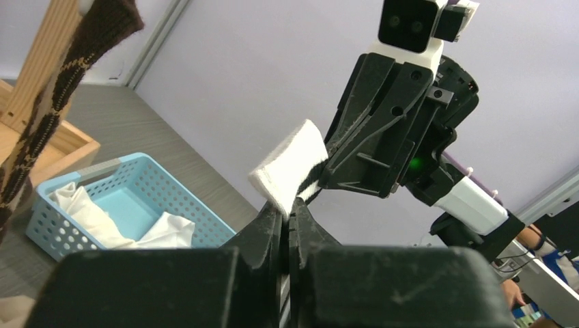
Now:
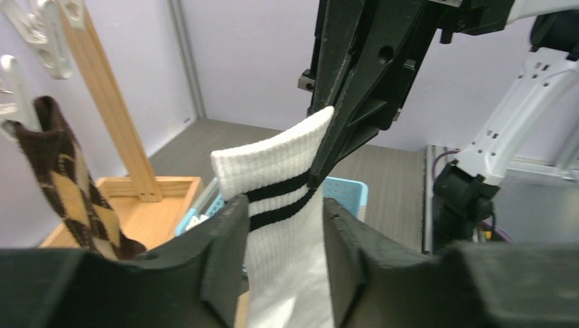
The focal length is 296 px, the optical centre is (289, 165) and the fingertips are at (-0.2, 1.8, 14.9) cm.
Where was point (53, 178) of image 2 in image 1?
[75, 64]
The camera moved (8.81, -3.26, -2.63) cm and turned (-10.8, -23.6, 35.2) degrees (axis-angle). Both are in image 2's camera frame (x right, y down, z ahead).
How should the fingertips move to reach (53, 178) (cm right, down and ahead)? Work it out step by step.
In image 1: (75, 64)
Lens distortion: small
Without the rotation = (75, 64) rotated by (10.8, 23.6, -35.2) degrees = (185, 118)
Disparity in x = 185 - 53 = 132 px
Pixels from centre = 185 - 289 = -104 px
Depth = (focal length × move right - pixels from centre × move ahead) / disparity = (296 × 8.81 - (-104) × (-2.63)) / 132 = (2607.76 - 273.52) / 132 = 2334.24 / 132 = 17.7 cm
Right of the camera ≈ -14.3 cm
Down from the camera ≈ 0.7 cm
From the fingertips = (right, down, depth) - fingertips = (-14.3, 0.7, 17.7) - (-0.2, 1.8, 14.9) = (-14.1, -1.1, 2.8) cm
Between the fingers? no
